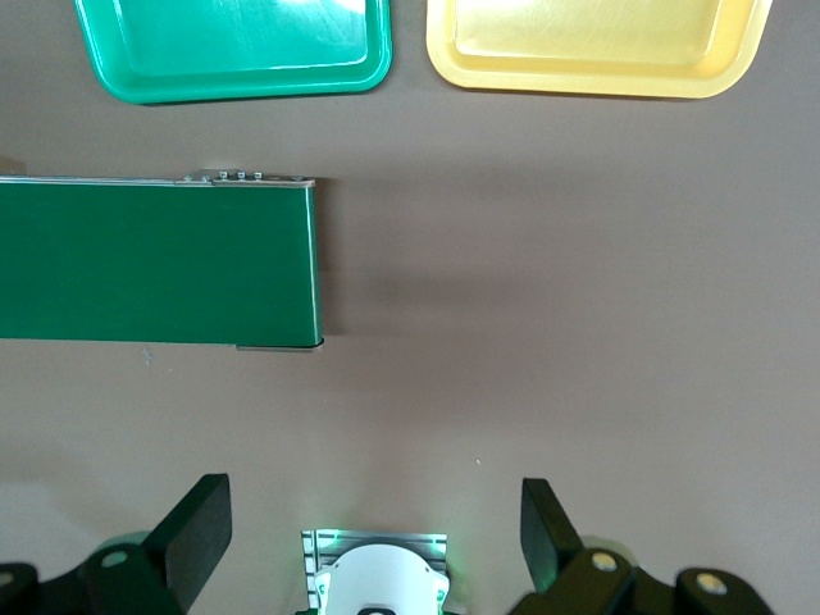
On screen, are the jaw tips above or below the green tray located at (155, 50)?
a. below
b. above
a
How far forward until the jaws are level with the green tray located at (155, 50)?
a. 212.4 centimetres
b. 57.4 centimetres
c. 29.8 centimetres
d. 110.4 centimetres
c
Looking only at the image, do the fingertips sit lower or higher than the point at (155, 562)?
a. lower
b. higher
b
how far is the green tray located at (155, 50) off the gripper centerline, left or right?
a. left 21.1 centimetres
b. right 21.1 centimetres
a
